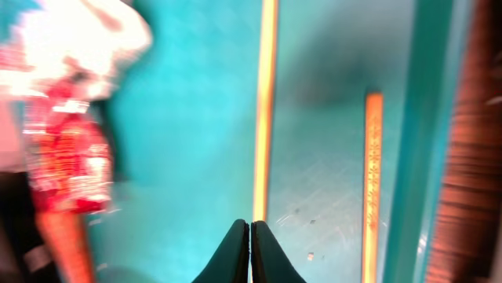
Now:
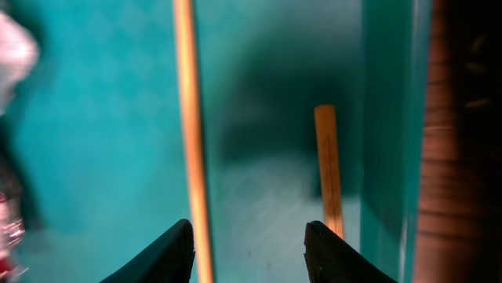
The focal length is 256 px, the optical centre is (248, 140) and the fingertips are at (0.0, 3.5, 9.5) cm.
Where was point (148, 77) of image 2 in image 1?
[232, 63]
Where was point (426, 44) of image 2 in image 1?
[462, 45]
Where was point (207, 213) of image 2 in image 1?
[267, 171]
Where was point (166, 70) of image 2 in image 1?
[247, 58]
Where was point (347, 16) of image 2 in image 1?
[401, 17]
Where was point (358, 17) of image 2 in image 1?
[410, 19]
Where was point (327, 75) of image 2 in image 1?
[380, 66]
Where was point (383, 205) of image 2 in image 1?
[414, 170]
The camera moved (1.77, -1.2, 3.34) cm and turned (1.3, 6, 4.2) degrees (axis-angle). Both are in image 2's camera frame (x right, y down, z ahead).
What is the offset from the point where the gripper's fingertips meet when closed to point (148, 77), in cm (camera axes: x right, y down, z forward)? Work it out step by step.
Match in image 1: (232, 63)
Lens distortion: small
Without the rotation = (232, 63) rotated by (-1.3, -6, -4.2) degrees = (200, 71)
Shift in x = 200 − 148 = 52 px
Pixels from centre = 200 − 248 = -48 px
Depth = (focal length × move right − pixels from centre × move ahead) / shift = (256 × 1.77 − (-48) × 3.34) / 52 = (453.12 − (-160.32)) / 52 = 613.44 / 52 = 11.8 cm
Right of the camera = (x − centre x) × depth / focal length = (148 − 248) × 11.8 / 256 = -4.6 cm
Down from the camera = (y − centre y) × depth / focal length = (77 − 140) × 11.8 / 256 = -2.9 cm
From the fingertips = (right, down, depth) − fingertips = (-4.6, -2.9, 11.8) − (0.0, 3.5, 9.5) = (-4.6, -6.4, 2.3) cm
Between the fingers? no
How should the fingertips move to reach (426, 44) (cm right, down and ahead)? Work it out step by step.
Match in image 1: (462, 45)
Lens distortion: small, but the point shifts too little to triangulate reliably
Depth by eye ≈ 7.5 cm
Right of the camera = (x − centre x) × depth / focal length = (426 − 248) × 7.5 / 256 = 5.2 cm
Down from the camera = (y − centre y) × depth / focal length = (44 − 140) × 7.5 / 256 = -2.8 cm
From the fingertips = (right, down, depth) − fingertips = (5.2, -2.8, 7.5) − (0.0, 3.5, 9.5) = (5.2, -6.3, -2.0) cm
Between the fingers? no
